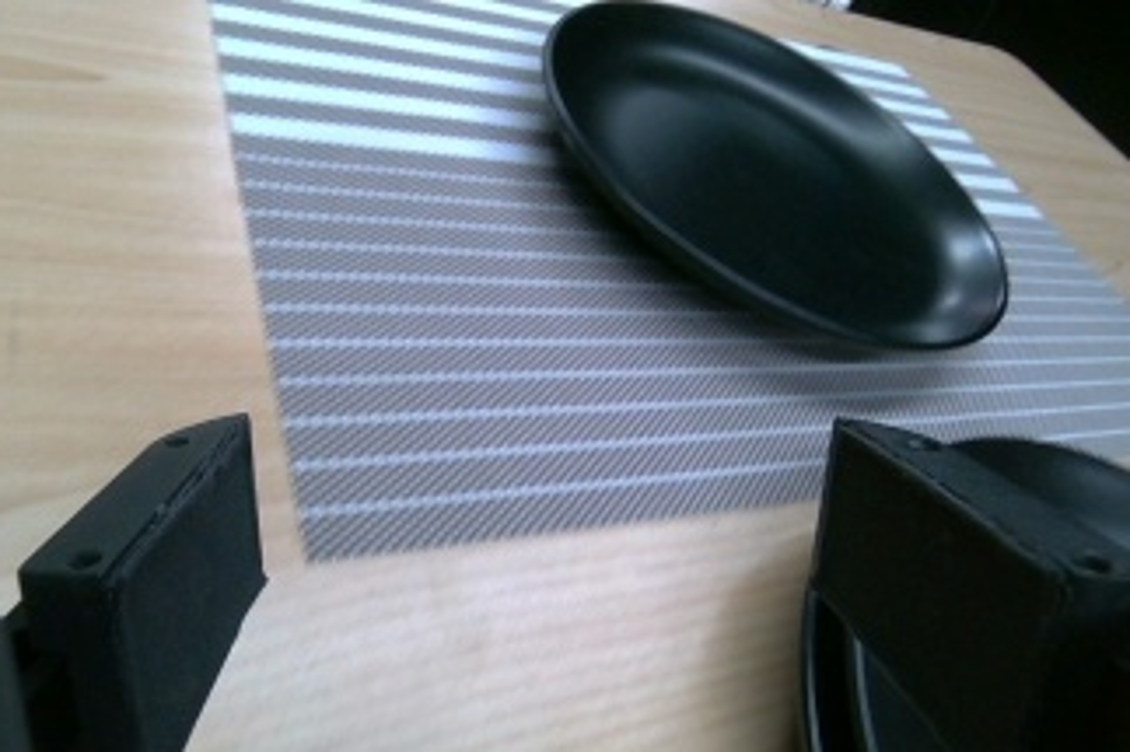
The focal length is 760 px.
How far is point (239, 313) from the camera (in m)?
0.21
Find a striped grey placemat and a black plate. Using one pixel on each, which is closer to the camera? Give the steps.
Striped grey placemat: at (467, 351), depth ≈ 22.6 cm
Black plate: at (781, 159), depth ≈ 35.1 cm
Comparison: 22.6 < 35.1
Closer: striped grey placemat
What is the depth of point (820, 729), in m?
0.16
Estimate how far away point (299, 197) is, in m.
0.24
